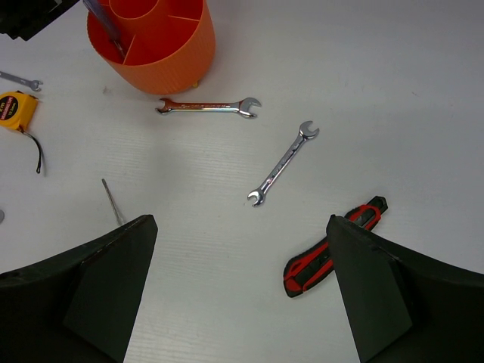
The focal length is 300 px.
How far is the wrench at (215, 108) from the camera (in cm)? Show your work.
Physical size ≈ 13.0 cm
Opposite edges: (159, 108), (250, 108)
Apparent size = 250 − 159 = 91 px
Distance = focal length × physical size / apparent size = 300 × 13.0 / 91 = 42.9 cm
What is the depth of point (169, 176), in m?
0.41
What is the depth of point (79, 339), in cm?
8.1
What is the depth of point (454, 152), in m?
0.36
